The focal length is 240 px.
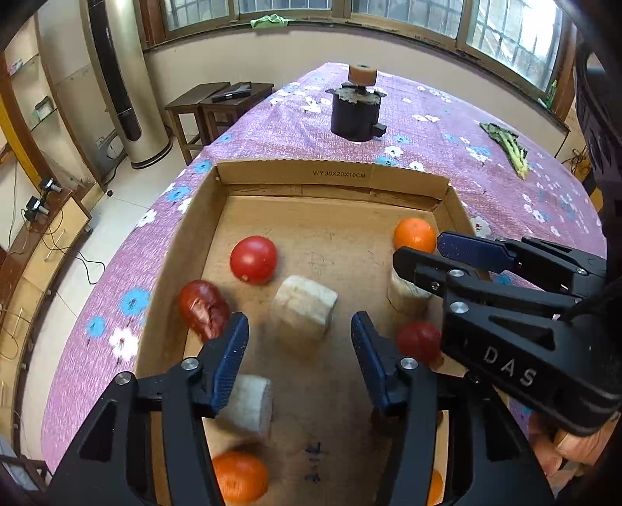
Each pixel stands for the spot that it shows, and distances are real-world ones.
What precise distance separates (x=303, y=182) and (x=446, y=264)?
0.129 metres

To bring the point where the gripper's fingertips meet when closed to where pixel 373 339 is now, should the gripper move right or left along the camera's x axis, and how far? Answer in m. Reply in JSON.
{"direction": "right", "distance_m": 0.031}

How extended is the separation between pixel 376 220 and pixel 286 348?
0.124 meters

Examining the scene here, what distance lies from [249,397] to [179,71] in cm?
186.7

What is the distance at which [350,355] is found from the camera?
13.4cm

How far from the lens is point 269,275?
0.493 feet

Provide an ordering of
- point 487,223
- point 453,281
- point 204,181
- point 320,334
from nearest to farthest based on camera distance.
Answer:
point 453,281 < point 320,334 < point 204,181 < point 487,223

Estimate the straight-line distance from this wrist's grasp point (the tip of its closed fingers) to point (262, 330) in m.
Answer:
0.028

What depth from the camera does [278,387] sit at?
0.123m

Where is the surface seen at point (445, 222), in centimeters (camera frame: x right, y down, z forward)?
(12.8, -2.8, 18.1)

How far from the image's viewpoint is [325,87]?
0.356 m

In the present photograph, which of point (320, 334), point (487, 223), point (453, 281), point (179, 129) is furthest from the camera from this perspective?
point (179, 129)

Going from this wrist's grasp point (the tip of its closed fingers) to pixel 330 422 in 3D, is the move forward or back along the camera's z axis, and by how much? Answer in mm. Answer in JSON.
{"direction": "back", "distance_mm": 18}

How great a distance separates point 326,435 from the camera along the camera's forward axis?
4.24 inches

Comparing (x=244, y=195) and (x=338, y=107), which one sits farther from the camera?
(x=338, y=107)

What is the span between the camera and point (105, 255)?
1.045 metres

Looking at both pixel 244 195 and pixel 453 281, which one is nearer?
pixel 453 281

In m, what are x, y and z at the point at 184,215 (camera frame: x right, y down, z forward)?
(-0.077, -0.027, 0.147)

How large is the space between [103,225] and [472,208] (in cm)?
175.2

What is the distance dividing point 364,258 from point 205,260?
11.7 cm

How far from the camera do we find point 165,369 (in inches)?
4.47

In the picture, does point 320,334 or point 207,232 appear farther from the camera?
point 207,232

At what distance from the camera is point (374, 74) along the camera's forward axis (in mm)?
207

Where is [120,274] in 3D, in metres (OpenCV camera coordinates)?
(-0.145, 0.016, 0.155)

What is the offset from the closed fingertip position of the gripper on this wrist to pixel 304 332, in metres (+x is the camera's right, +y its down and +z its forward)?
(0.003, 0.008, -0.001)

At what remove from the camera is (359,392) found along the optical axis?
0.122 meters

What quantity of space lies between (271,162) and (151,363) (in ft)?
0.532
